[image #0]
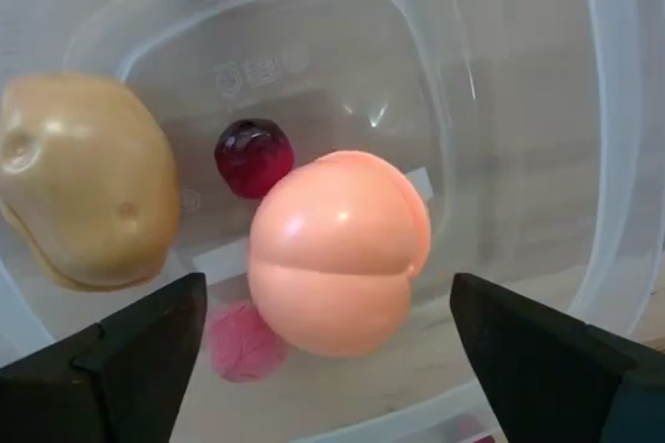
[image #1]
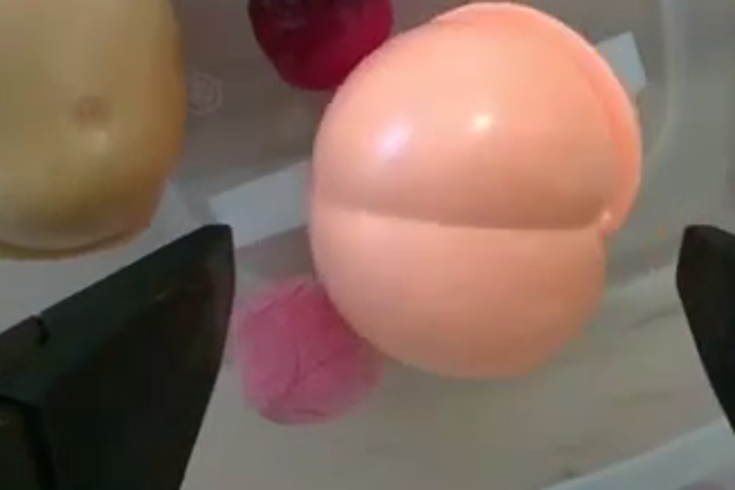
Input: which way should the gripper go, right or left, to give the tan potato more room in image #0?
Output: Right
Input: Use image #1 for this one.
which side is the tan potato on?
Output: Left
